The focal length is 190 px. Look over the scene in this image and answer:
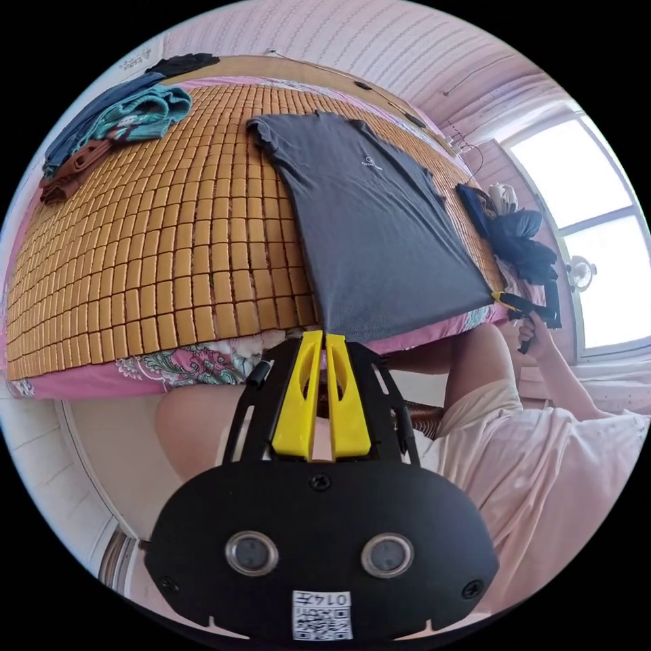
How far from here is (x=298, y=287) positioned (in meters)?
0.243

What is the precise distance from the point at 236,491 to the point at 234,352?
7.70 inches

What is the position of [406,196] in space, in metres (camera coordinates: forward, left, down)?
(0.376, -0.191, -0.333)

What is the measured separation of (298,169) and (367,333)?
0.993ft

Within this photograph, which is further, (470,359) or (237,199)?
(470,359)

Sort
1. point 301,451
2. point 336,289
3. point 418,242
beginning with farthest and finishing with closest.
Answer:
1. point 418,242
2. point 336,289
3. point 301,451

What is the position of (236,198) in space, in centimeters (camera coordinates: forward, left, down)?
(21.5, 13.3, -19.2)

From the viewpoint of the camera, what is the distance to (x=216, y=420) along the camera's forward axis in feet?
0.604

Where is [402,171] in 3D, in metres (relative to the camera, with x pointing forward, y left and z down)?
(0.387, -0.201, -0.437)

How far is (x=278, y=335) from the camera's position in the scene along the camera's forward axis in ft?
0.764

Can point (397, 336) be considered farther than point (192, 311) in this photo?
Yes

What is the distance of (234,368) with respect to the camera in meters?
0.221

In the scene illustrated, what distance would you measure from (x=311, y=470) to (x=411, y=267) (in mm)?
369

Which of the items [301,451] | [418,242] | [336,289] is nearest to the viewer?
[301,451]

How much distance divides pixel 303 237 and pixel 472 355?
1.679 ft

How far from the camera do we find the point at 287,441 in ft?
0.201

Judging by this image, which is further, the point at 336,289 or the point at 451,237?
the point at 451,237

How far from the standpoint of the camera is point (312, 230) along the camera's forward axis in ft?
0.839

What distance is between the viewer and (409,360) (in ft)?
2.075

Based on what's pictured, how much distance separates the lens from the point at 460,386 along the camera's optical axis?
405mm

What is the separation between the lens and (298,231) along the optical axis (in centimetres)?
25.4

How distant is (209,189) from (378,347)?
36.9 centimetres

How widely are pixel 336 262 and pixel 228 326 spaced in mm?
172
